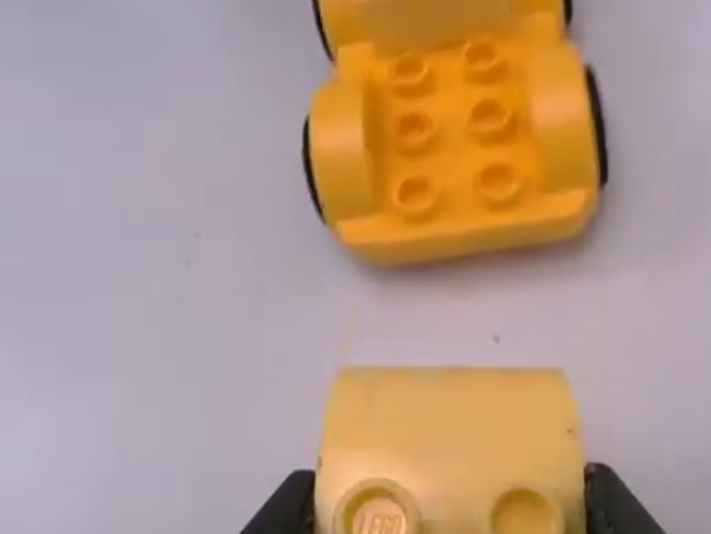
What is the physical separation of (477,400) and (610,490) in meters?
0.019

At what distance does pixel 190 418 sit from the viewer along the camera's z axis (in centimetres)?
15.9

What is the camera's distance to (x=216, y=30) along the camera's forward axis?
211 mm

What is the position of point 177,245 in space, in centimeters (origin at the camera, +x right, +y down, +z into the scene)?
(-4.2, -0.5, 18.1)

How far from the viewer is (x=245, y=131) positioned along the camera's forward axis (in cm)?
19.1

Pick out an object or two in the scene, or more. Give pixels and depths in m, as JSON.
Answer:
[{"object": "rounded yellow block", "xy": [448, 442], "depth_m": 0.087}]

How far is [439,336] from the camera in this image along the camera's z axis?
151 millimetres

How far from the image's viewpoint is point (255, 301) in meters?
0.168

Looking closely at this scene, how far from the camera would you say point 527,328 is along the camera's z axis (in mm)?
146

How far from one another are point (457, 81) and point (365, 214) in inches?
1.41

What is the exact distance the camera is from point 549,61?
138 mm

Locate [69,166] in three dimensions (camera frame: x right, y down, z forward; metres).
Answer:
(-0.076, -0.027, 0.202)

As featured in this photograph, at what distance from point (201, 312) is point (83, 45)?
0.104 meters

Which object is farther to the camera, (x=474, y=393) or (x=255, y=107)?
(x=255, y=107)

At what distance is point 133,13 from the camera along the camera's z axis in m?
0.224

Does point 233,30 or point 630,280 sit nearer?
point 630,280

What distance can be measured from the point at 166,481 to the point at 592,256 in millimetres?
100
